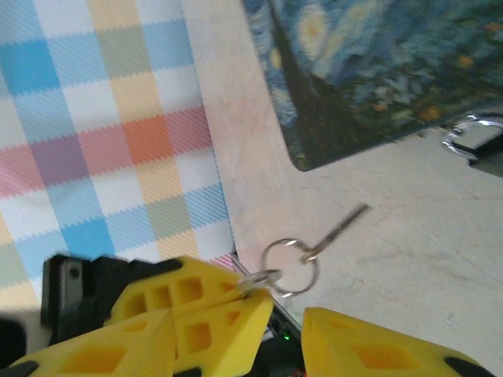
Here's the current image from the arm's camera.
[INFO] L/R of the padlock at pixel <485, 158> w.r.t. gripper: Right.
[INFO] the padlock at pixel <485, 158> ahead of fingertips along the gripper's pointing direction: 0.07 metres.
